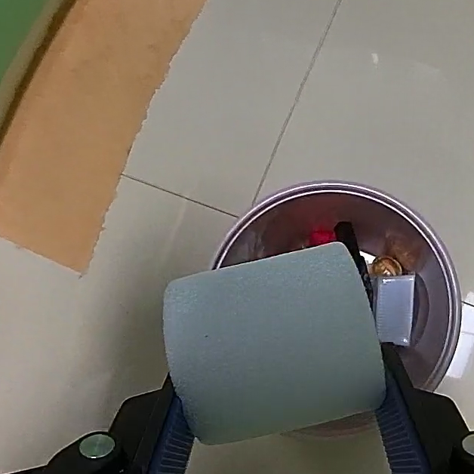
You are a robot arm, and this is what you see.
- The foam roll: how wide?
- 1.8 inches
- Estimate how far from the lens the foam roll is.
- 3.9 inches
